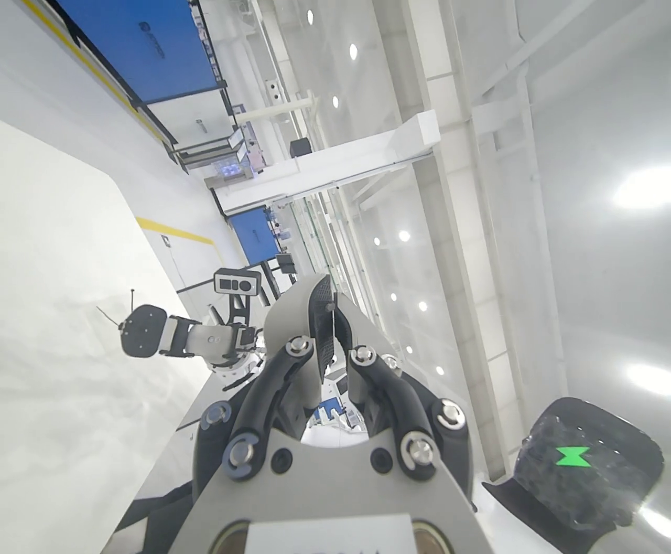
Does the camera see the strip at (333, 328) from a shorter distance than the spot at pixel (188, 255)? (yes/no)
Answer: yes
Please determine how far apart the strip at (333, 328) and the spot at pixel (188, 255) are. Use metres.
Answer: 2.540 m
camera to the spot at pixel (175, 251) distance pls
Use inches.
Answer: 79.7 in
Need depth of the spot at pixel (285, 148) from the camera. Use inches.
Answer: 179.9 in
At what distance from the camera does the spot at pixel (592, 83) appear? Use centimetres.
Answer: 152.5 cm
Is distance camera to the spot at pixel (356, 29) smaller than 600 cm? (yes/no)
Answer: yes
